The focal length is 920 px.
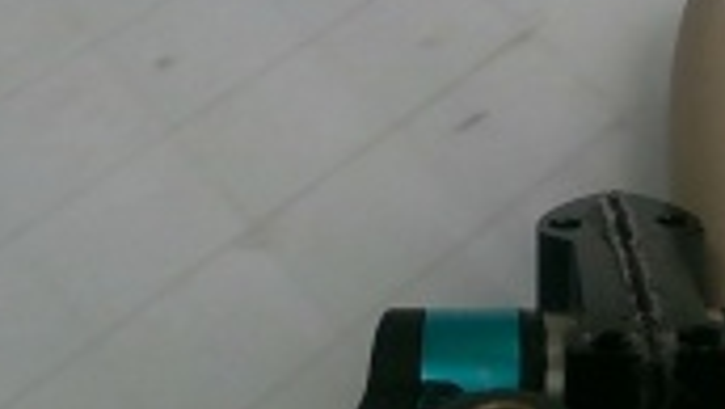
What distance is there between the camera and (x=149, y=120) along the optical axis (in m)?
0.13

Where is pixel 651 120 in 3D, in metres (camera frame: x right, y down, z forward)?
(0.040, -0.012, 0.122)

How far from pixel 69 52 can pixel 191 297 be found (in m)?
0.04

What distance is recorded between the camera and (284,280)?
0.12m

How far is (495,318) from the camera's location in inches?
3.14

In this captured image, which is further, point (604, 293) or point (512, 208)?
point (512, 208)

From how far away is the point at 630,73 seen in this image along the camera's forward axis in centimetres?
12.6

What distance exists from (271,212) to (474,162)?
0.089 ft

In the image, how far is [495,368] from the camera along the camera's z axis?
0.08 metres

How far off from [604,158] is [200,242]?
2.12 inches

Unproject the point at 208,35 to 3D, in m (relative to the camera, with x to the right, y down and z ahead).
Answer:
(-0.021, -0.024, 0.138)

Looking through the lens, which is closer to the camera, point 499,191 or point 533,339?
point 533,339

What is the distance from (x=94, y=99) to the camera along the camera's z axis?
0.14 m

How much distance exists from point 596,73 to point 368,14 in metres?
0.03

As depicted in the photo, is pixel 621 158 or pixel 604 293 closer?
pixel 604 293

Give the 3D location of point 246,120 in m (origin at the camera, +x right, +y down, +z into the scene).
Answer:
(-0.015, -0.011, 0.130)

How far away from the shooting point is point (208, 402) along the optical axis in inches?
4.40

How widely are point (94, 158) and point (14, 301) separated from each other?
21mm

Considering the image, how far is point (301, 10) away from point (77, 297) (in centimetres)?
5.1

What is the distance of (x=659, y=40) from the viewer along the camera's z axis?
0.13 metres

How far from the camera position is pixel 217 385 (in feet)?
0.37
